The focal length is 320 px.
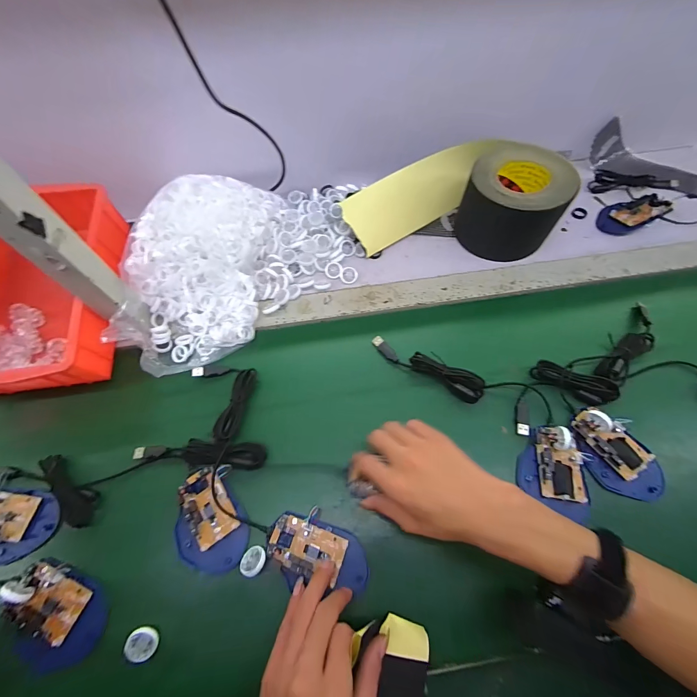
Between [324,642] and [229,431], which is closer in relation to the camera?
[324,642]

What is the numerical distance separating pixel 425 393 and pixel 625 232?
1.551 feet

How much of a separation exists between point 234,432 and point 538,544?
325 millimetres

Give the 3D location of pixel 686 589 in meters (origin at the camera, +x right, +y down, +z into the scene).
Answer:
(0.255, 0.181, 0.243)

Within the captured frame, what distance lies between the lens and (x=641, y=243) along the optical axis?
556 mm

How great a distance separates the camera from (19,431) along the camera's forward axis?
0.45 meters

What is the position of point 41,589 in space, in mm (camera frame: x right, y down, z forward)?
(-319, 251, 336)

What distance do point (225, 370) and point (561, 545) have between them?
1.361 feet

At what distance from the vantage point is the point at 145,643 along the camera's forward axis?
0.31m

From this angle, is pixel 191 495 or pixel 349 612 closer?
pixel 349 612

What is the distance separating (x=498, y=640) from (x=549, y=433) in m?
0.21

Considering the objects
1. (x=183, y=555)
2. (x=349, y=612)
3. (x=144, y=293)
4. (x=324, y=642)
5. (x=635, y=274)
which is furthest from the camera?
(x=635, y=274)

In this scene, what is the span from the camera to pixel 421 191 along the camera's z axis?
53.3 cm

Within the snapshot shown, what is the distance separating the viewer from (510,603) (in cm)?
28.3

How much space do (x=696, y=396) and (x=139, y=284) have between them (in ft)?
2.51

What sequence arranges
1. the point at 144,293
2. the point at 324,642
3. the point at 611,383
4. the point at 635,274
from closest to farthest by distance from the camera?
1. the point at 324,642
2. the point at 611,383
3. the point at 144,293
4. the point at 635,274

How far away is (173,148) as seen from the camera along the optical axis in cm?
59.2

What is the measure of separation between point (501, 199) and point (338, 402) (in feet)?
1.25

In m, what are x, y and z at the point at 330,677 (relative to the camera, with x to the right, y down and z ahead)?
(-0.013, 0.247, 0.242)

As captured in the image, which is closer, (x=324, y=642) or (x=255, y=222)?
(x=324, y=642)

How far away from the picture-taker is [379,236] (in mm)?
544

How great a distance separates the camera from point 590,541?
0.26 meters

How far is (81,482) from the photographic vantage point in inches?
15.28
